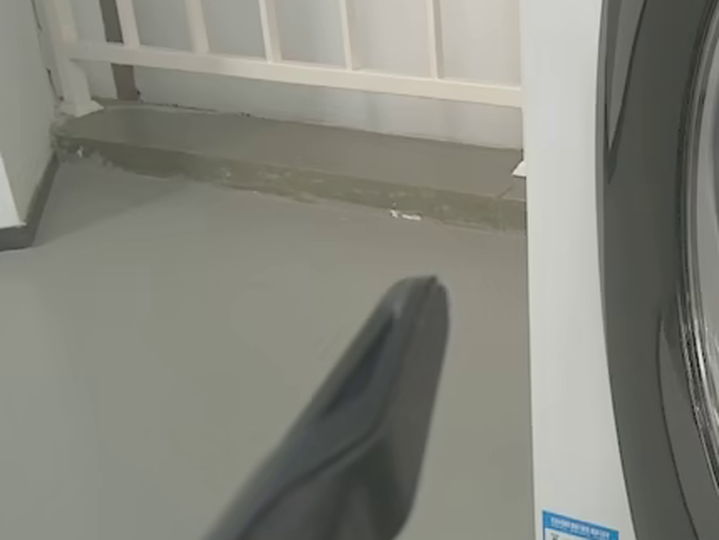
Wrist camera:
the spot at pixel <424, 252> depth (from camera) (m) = 1.4
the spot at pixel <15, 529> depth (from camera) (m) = 1.0
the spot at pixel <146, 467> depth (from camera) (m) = 1.0
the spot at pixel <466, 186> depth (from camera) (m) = 1.5
